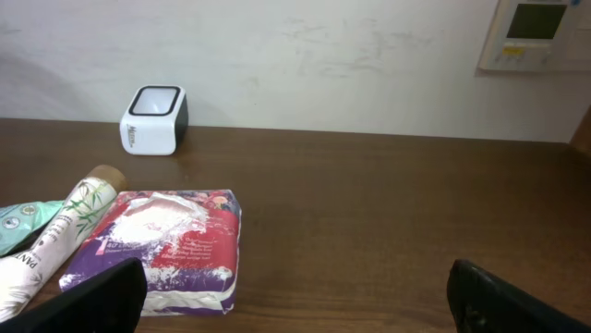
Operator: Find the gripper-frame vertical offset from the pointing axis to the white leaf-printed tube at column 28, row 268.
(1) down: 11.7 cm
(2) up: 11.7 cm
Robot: 1
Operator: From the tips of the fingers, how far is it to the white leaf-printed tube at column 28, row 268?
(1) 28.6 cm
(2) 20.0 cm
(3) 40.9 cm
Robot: 1
